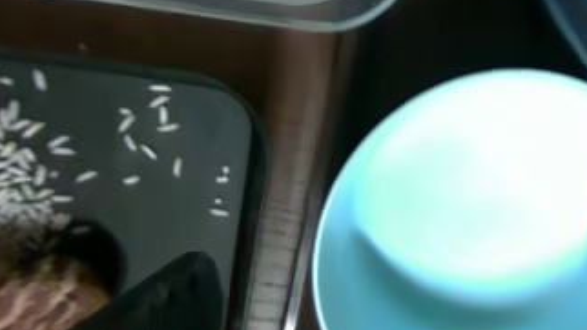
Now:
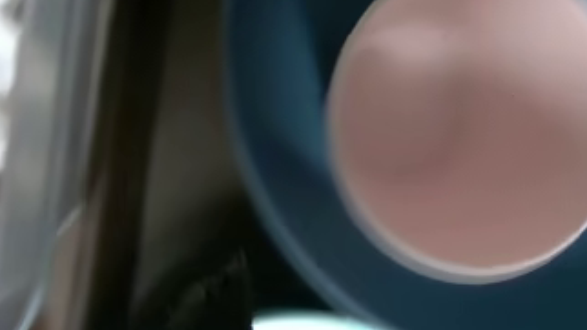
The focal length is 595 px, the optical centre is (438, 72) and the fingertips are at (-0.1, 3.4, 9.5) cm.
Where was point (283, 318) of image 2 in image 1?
[528, 74]
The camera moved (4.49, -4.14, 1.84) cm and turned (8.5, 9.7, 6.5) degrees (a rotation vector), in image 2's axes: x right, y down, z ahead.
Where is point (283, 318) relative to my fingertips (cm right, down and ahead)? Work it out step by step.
Same point in image 1: (528, 74)
Lens distortion: small
With the camera's turn undone = (528, 74) rotated by (-8.5, -9.7, -6.5) degrees = (432, 158)
Shift in y = 158 - 318 = -160 px
Pixels from centre = 158 - 72 = 86 px
Depth = (focal length * move down - pixels from centre * move ahead) / shift = (595 * (-4.14) - 86 * 1.84) / (-160) = (-2463.3 - 158.24) / (-160) = -2621.54 / (-160) = 16.4 cm
Right of the camera = (x - centre x) * depth / focal length = (283 - 438) * 16.4 / 595 = -4.3 cm
Down from the camera = (y - centre y) * depth / focal length = (318 - 72) * 16.4 / 595 = 6.8 cm
Offset = (right, down, depth) - fingertips = (-4.3, 6.8, 16.4) - (-0.1, 3.4, 9.5) = (-4.2, 3.4, 6.9) cm
Between the fingers? no
